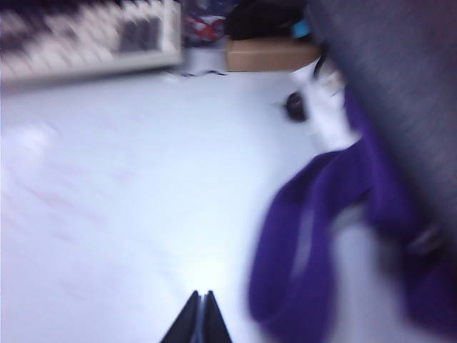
fingertip-to-purple strap lateral offset: 3.2 inches right
TCP to the purple strap along tool axis: 4.9 inches
